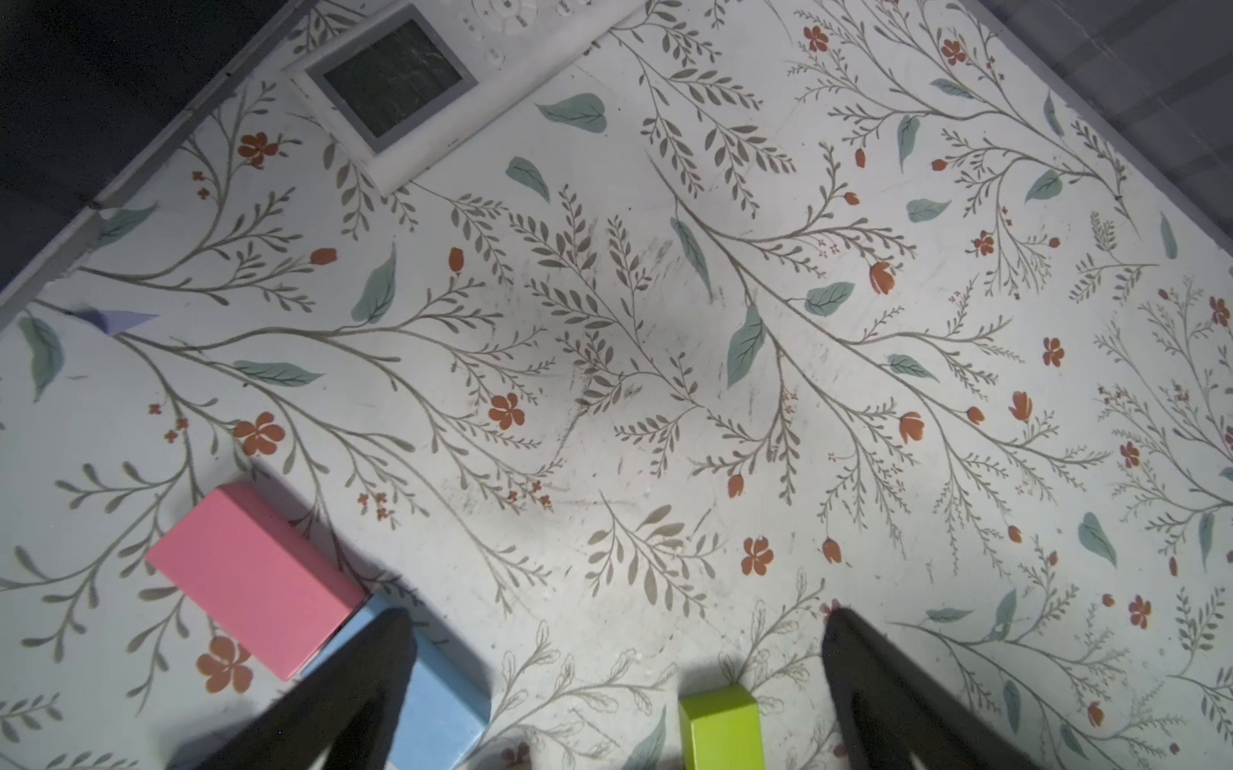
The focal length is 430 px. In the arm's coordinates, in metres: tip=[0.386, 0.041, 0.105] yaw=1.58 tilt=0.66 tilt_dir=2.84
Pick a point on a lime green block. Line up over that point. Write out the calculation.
Lime green block: pixel (721, 726)
Spot straight below the gripper: (567, 547)
Offset right in the image ≈ 0.060 m
Offset up in the image ≈ -0.065 m
Image right, in the arm's axes = (cos(yaw), sin(yaw)) = (cos(1.58), sin(1.58)) = (-0.009, 1.000)
Image up, in the arm's axes = (-sin(yaw), cos(yaw)) = (-1.000, -0.009)
Move = offset right × image right + offset up × image up = 0.060 × (-0.009, 1.000) + (-0.065) × (-1.000, -0.009) = (0.064, 0.061) m
Target = tip + move = (0.386, 0.041) + (0.064, 0.061) = (0.450, 0.102) m
Distance to move = √(0.064² + 0.061²) = 0.088 m
Lined up to begin with (within 0.02 m)? 0.088 ≥ 0.02, so no
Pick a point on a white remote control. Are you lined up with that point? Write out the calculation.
White remote control: pixel (426, 70)
Spot straight below the gripper: (567, 547)
Offset right in the image ≈ -0.060 m
Offset up in the image ≈ 0.178 m
Image right, in the arm's axes = (cos(yaw), sin(yaw)) = (cos(1.58), sin(1.58)) = (-0.009, 1.000)
Image up, in the arm's axes = (-sin(yaw), cos(yaw)) = (-1.000, -0.009)
Move = offset right × image right + offset up × image up = -0.060 × (-0.009, 1.000) + 0.178 × (-1.000, -0.009) = (-0.177, -0.062) m
Target = tip + move = (0.386, 0.041) + (-0.177, -0.062) = (0.209, -0.021) m
Distance to move = √((-0.177)² + (-0.062)²) = 0.188 m
Lined up (within 0.02 m)? 0.188 ≥ 0.02, so no
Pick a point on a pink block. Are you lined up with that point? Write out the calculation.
Pink block: pixel (233, 554)
Spot straight below the gripper: (567, 547)
Offset right in the image ≈ -0.113 m
Offset up in the image ≈ 0.006 m
Image right, in the arm's axes = (cos(yaw), sin(yaw)) = (cos(1.58), sin(1.58)) = (-0.009, 1.000)
Image up, in the arm's axes = (-sin(yaw), cos(yaw)) = (-1.000, -0.009)
Move = offset right × image right + offset up × image up = -0.113 × (-0.009, 1.000) + 0.006 × (-1.000, -0.009) = (-0.005, -0.113) m
Target = tip + move = (0.386, 0.041) + (-0.005, -0.113) = (0.381, -0.072) m
Distance to move = √((-0.005)² + (-0.113)²) = 0.113 m
Lined up (within 0.02 m)? 0.113 ≥ 0.02, so no
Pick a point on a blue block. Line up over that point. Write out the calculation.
Blue block: pixel (443, 717)
Spot straight below the gripper: (567, 547)
Offset right in the image ≈ -0.044 m
Offset up in the image ≈ -0.050 m
Image right, in the arm's axes = (cos(yaw), sin(yaw)) = (cos(1.58), sin(1.58)) = (-0.009, 1.000)
Image up, in the arm's axes = (-sin(yaw), cos(yaw)) = (-1.000, -0.009)
Move = offset right × image right + offset up × image up = -0.044 × (-0.009, 1.000) + (-0.050) × (-1.000, -0.009) = (0.050, -0.044) m
Target = tip + move = (0.386, 0.041) + (0.050, -0.044) = (0.436, -0.003) m
Distance to move = √(0.050² + (-0.044)²) = 0.067 m
Lined up to begin with (within 0.02 m)? 0.067 ≥ 0.02, so no
